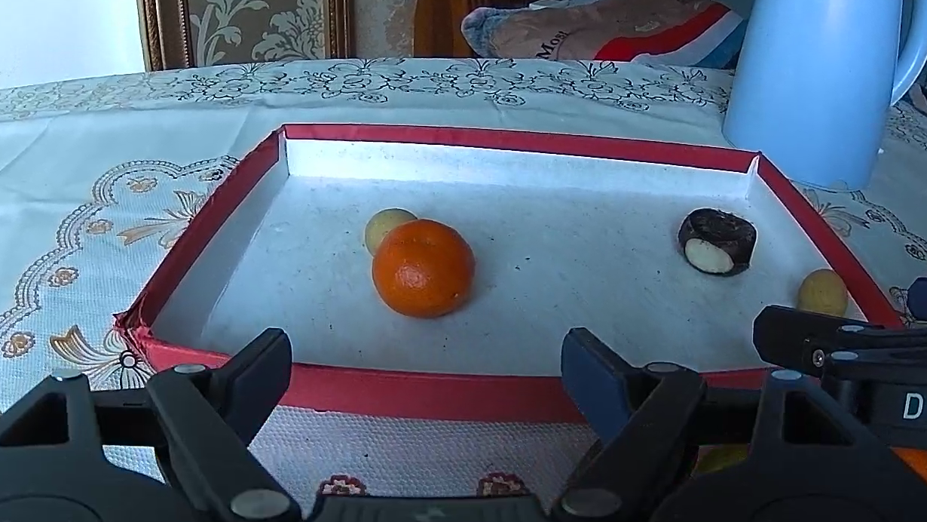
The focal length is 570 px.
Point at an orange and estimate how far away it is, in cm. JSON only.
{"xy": [423, 267], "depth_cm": 22.9}
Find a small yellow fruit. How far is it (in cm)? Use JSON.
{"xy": [820, 294], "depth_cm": 22.3}
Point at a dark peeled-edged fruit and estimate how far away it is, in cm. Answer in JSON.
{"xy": [716, 240], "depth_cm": 25.8}
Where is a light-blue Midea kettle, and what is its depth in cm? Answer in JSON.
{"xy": [820, 73], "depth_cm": 34.6}
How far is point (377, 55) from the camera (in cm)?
121.0
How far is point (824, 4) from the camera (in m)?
0.328
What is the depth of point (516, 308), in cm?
25.0
